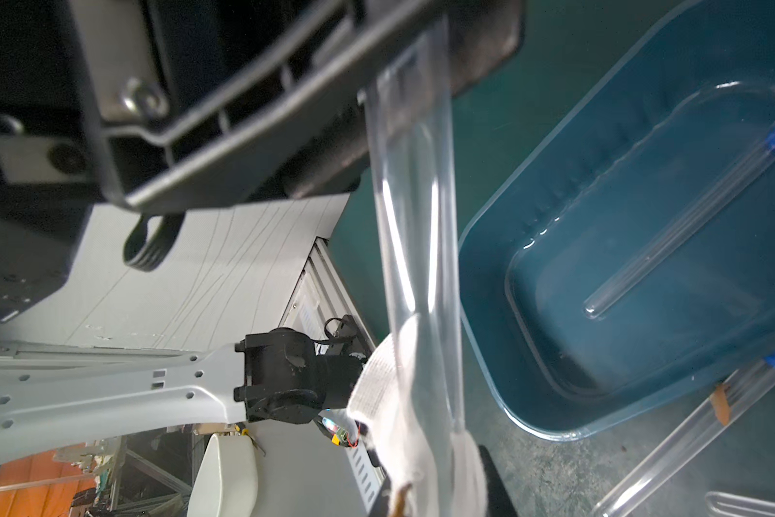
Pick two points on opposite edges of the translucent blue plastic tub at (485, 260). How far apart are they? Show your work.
Actual span ≈ 16.8 cm
Edges: (620, 60), (766, 355)
Span in pixels = √((766 − 620)² + (355 − 60)²) = 329 px
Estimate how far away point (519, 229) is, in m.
0.28
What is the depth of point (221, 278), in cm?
55.3
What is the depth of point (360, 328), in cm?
45.4
